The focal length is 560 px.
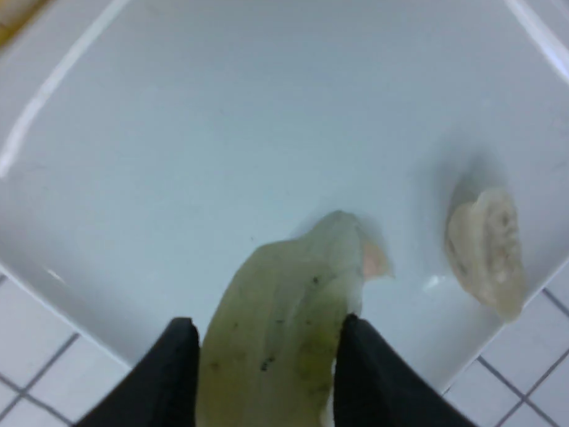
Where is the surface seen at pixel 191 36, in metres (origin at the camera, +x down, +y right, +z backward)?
(-0.071, -0.037, -0.224)

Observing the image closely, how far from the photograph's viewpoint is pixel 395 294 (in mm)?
260

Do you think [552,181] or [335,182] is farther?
[552,181]

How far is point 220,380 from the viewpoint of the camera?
0.104 meters

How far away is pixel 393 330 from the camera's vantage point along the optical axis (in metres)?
0.263

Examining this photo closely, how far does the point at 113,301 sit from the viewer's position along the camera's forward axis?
0.225 m

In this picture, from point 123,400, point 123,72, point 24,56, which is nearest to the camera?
point 123,400

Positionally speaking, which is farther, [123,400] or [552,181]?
[552,181]

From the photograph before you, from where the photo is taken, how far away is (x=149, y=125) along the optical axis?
0.223m

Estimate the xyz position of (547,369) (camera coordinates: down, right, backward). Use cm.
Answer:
(8.0, 13.5, -29.4)

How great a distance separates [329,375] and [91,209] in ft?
0.481

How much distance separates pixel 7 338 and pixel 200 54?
0.141 meters

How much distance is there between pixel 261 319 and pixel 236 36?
151 millimetres

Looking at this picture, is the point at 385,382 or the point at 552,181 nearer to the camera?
the point at 385,382

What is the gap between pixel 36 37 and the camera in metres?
0.197

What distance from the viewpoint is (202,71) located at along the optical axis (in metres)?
0.226

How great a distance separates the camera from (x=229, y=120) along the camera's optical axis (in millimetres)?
232

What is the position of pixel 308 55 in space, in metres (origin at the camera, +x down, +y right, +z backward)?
(-0.066, 0.010, -0.236)

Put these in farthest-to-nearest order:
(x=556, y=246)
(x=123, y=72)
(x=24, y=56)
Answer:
1. (x=556, y=246)
2. (x=123, y=72)
3. (x=24, y=56)

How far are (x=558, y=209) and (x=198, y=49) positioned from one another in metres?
0.182

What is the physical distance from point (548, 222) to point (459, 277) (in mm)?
53

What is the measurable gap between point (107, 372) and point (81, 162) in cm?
9.1

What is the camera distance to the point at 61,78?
0.686 feet
